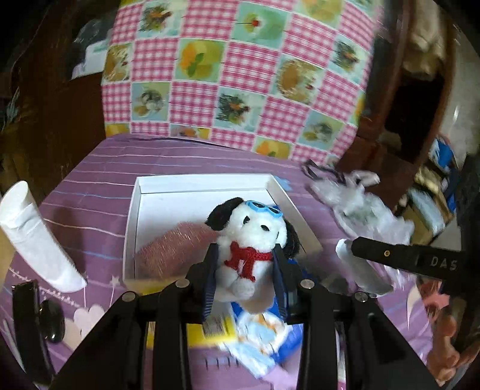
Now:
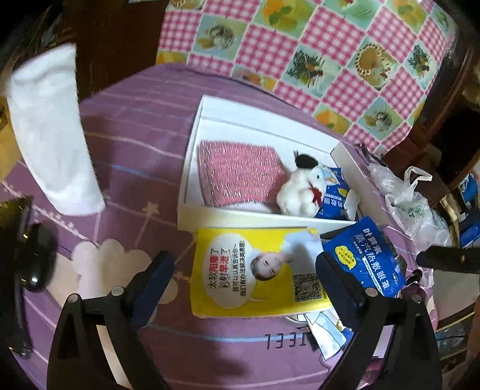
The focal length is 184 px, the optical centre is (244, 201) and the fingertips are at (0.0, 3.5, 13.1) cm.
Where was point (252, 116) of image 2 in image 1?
[183, 182]
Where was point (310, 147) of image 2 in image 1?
[243, 190]
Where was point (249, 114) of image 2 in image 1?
[180, 181]
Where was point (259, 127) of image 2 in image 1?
[191, 189]
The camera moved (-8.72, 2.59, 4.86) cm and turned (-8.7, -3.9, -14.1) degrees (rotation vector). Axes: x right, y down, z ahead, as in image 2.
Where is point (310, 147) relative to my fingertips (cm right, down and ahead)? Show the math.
Same point in image 1: (243, 190)
Lens distortion: too large to triangulate
Depth by eye ≈ 32.4 cm
Right of the camera ≈ 12.7 cm
Down from the camera ≈ -10.3 cm
Offset = (right, down, depth) - fingertips = (12.7, -10.3, 32.4) - (0.0, 3.5, 13.1) = (12.7, -13.8, 19.3) cm
If I closed now, would that point be between the fingertips? no
